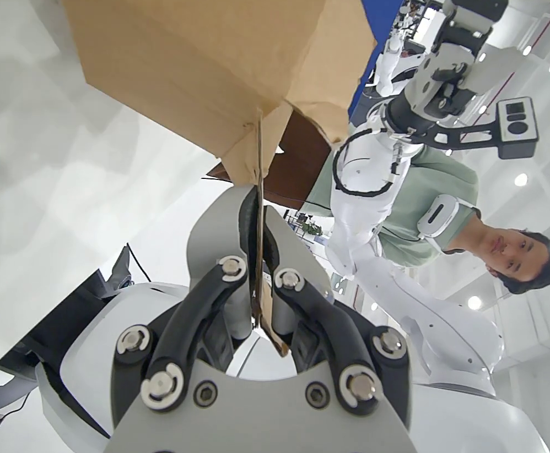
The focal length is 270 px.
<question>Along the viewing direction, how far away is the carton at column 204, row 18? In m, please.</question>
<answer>0.09</answer>
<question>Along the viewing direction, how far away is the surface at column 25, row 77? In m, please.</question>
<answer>0.11</answer>
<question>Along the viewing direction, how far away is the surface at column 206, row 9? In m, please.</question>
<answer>0.09</answer>
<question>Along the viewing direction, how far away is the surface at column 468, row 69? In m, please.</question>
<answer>0.22</answer>
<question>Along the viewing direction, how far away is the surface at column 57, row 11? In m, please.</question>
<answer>0.10</answer>
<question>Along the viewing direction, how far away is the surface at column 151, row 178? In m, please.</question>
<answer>0.23</answer>
